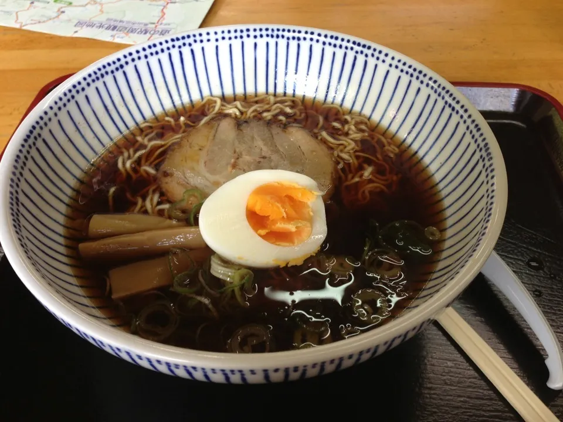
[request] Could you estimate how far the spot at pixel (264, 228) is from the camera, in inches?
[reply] around 9.4 inches
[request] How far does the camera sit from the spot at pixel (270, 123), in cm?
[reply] around 29.4 centimetres
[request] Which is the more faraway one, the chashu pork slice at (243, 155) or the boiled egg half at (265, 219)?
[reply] the chashu pork slice
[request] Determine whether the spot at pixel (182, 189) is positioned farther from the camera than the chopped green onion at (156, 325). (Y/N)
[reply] Y
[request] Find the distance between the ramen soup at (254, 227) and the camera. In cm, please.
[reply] around 23.7 centimetres
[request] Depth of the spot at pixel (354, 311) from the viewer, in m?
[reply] around 0.226 metres
